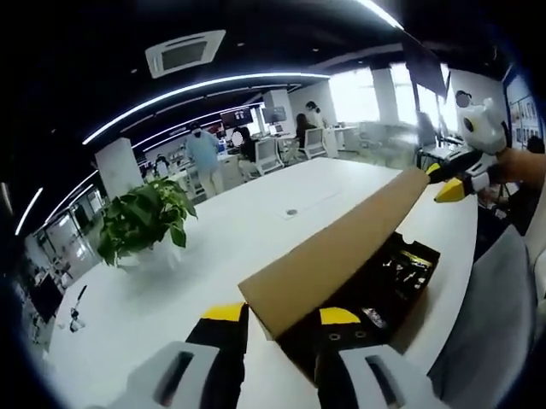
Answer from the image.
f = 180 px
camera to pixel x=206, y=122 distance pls 562 centimetres
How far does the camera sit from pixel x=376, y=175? 80 centimetres
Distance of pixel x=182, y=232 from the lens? 44 centimetres
